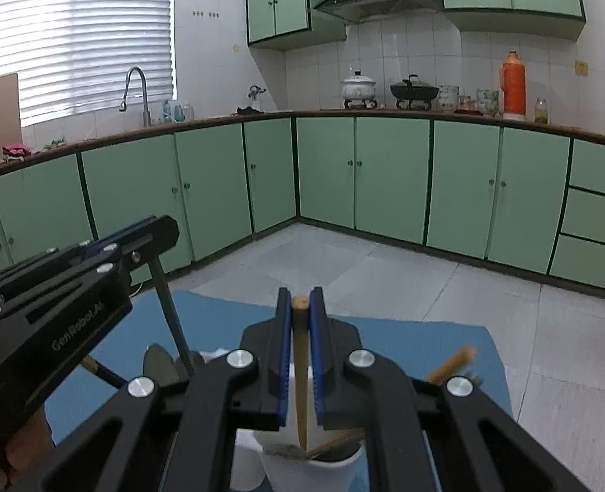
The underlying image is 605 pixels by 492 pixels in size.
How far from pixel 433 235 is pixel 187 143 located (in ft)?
4.558

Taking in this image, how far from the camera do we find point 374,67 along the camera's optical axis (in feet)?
6.538

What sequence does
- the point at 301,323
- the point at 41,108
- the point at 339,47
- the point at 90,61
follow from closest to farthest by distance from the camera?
the point at 301,323
the point at 41,108
the point at 90,61
the point at 339,47

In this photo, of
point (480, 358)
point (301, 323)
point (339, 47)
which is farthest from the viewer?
point (339, 47)

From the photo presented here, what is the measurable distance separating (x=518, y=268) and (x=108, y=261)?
1.742 m

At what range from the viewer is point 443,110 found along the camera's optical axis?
4.748 ft

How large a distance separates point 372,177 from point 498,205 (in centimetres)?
74.1

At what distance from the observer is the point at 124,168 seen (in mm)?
1246

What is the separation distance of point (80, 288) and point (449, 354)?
1.364ft

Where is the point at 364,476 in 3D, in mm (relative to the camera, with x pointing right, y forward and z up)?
(58, 238, -219)

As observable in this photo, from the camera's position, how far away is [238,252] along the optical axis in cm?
187.9

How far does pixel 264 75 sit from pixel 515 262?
89.42 inches

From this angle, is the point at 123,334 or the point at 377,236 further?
the point at 377,236

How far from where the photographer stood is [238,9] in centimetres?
194.4

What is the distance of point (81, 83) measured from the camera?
1.331 metres

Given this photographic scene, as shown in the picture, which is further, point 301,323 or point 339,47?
point 339,47

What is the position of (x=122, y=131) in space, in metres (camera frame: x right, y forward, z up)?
(-1.110, 1.635, 0.686)

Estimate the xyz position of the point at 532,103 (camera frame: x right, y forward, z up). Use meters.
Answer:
(1.228, 1.228, 0.722)

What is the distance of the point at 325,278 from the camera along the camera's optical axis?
157.8cm

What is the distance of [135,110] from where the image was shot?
1654 mm

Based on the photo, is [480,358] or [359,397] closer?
[359,397]

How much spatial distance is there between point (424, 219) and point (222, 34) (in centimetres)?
193.0

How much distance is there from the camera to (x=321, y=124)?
1864mm
